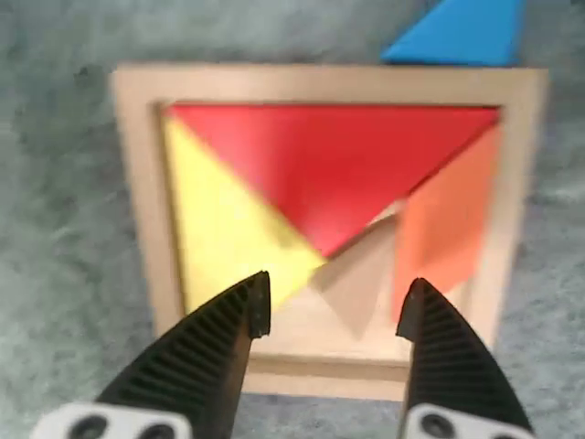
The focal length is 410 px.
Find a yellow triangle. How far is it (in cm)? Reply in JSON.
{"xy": [232, 237], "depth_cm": 13.7}
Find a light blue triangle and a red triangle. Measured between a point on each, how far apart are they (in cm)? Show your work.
Light blue triangle: pixel (463, 32), depth ~ 11.2 cm
Red triangle: pixel (330, 165), depth ~ 12.6 cm
Offset in the image plane ~ 4.9 cm
Depth offset = 12.6 - 11.2 = 1.4 cm
Total distance = sqrt(offset in the image plane**2 + depth offset**2) = sqrt(4.9**2 + 1.4**2) = 5.1 cm
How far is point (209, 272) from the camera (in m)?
0.143
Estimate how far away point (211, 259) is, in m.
0.141
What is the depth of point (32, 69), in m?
0.131
